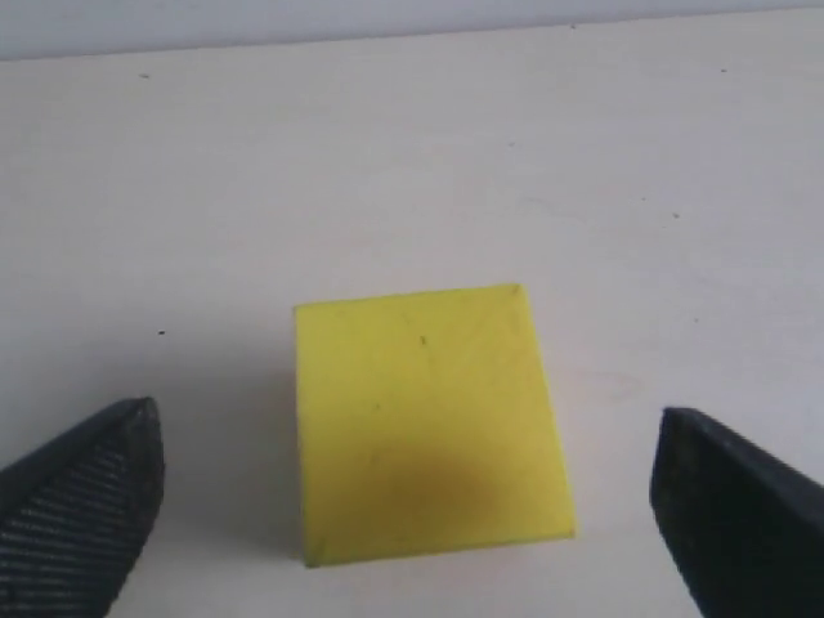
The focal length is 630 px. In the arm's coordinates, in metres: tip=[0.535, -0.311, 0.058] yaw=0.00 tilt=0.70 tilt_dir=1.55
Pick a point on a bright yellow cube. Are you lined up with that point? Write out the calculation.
Bright yellow cube: at (430, 444)
Going straight down, the gripper lands at: (414, 459)
Gap right in the picture ~ 0.004 m
Gap up in the picture ~ 0.004 m
Picture right, in the arm's axes = (cos(yaw), sin(yaw)) = (cos(0.00), sin(0.00)) = (1.000, 0.000)
Picture up, in the arm's axes = (-sin(yaw), cos(yaw)) = (0.000, 1.000)
Move = gap right * picture right + gap up * picture up = 0.004 * (1.000, 0.000) + 0.004 * (0.000, 1.000) = (0.004, 0.004) m
New position = tip + move = (0.535, -0.311) + (0.004, 0.004) = (0.539, -0.307) m
Length of the move = sqrt(0.004**2 + 0.004**2) = 0.006 m
Lined up (within 0.02 m)? 0.006 < 0.02, so yes
